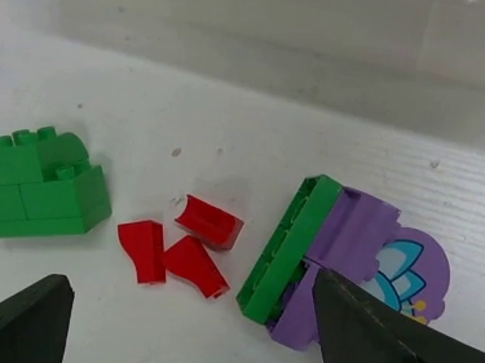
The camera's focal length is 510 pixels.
**Question:** Judging by the camera view, is the green brick at pixel (305, 213) within 6 inches of the gripper's fingertips, straight-line? True or false?
**Answer:** true

**Question:** As pictured, is the joined purple-and-green lego at pixel (360, 242) to the left or the right of the gripper fingers?
**Answer:** right

